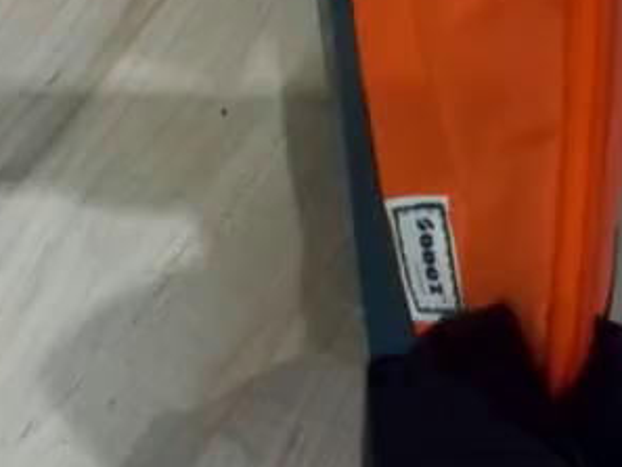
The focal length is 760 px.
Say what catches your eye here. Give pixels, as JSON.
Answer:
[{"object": "small white label", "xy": [421, 260]}]

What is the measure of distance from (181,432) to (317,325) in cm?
5.5

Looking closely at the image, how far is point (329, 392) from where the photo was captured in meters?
0.252

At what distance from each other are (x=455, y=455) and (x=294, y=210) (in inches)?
5.62

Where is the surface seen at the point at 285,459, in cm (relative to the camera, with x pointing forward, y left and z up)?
(24.9, 0.8, -7.5)

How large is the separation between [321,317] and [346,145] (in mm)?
57

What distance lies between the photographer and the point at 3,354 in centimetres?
23.1

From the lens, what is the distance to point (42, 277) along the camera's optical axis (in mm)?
234

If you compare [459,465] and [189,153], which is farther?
[189,153]

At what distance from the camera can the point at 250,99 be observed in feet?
0.811

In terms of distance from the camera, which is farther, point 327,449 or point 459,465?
point 327,449

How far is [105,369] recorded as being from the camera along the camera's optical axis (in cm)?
23.7

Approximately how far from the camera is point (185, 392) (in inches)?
9.54

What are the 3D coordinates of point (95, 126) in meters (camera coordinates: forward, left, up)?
(0.237, 0.065, 0.032)

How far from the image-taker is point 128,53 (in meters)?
0.240

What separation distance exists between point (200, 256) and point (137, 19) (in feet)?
0.246

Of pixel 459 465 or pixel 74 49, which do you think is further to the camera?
pixel 74 49

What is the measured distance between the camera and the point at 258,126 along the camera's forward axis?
24.8 cm
